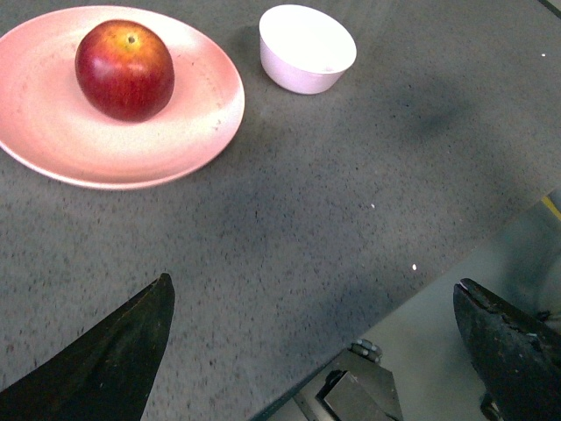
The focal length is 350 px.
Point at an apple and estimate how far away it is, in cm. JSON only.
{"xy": [124, 69], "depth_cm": 27.2}
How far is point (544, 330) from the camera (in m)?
0.076
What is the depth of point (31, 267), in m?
0.246
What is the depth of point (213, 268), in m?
0.281
